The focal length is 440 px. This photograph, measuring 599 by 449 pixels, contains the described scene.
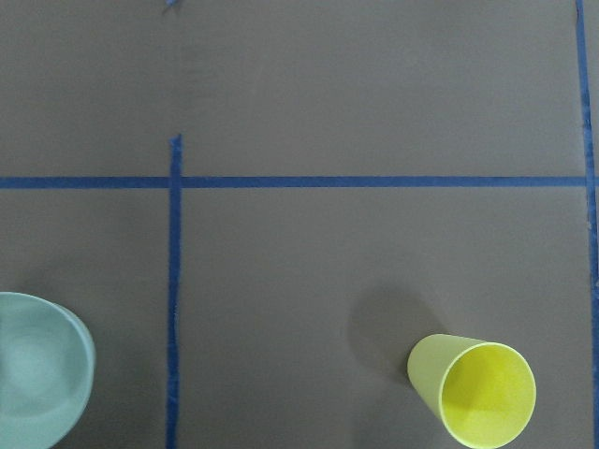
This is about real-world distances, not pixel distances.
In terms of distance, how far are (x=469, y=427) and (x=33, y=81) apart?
0.436 meters

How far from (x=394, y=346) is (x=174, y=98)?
285 millimetres

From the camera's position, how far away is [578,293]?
41.2 cm

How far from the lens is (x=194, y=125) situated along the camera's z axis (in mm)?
366

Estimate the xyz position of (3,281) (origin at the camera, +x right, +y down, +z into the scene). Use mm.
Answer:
(-231, 42, 338)

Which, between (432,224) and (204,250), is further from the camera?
(432,224)

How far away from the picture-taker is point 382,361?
382 millimetres

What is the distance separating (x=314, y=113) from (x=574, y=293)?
0.298 meters

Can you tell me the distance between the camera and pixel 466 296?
39.7 cm

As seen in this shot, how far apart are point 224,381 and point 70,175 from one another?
0.209 metres

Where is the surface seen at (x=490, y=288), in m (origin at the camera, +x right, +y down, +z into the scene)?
(0.175, 0.057, 0.400)

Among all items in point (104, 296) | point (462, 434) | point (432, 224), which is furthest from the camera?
point (432, 224)

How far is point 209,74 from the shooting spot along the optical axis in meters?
0.370

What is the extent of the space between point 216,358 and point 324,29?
0.984 ft

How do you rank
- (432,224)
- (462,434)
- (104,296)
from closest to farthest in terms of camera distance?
(462,434) < (104,296) < (432,224)

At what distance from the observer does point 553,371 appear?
0.405 metres

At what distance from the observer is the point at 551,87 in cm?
41.8

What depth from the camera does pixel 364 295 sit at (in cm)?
38.3

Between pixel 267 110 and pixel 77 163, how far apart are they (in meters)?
0.161

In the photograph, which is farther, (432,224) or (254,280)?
(432,224)

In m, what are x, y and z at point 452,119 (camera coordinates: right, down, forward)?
(0.141, -0.099, 0.401)

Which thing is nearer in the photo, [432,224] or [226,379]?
[226,379]

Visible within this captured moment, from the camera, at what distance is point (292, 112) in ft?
1.246
